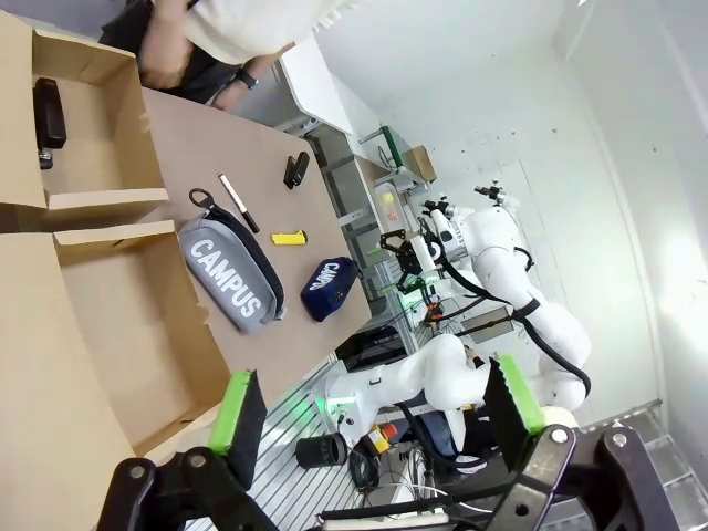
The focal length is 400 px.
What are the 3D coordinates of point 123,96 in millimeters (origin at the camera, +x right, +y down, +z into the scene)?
(-333, -253, 473)

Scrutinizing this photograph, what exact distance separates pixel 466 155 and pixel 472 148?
83 mm

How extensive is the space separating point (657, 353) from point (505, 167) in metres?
2.20

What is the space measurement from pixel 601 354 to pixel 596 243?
99.6 cm

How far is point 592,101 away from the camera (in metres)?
2.65

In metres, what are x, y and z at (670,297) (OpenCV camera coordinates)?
(2.461, 0.196, 2.426)

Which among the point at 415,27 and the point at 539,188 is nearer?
the point at 415,27

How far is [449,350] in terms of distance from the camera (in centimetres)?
97.7

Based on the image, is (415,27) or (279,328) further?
(415,27)

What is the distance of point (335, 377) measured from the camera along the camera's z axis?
1132 mm

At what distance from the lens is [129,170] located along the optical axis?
0.49 meters

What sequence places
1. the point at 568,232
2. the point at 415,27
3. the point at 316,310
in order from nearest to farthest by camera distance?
the point at 316,310, the point at 415,27, the point at 568,232

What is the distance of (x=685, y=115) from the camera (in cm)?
158.6

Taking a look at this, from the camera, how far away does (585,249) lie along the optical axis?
3.00m

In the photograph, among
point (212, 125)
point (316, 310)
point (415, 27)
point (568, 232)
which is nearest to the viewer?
point (212, 125)

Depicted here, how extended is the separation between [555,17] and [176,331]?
10.871ft

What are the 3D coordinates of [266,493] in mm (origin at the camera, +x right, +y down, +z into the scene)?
(-186, 467, 742)

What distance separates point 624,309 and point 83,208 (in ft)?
12.17

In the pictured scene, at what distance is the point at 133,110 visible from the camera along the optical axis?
0.47 m

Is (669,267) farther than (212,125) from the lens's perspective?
Yes

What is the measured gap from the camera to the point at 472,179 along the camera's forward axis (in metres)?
3.26

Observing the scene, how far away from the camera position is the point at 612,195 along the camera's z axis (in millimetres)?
2831

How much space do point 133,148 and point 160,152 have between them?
0.12 metres
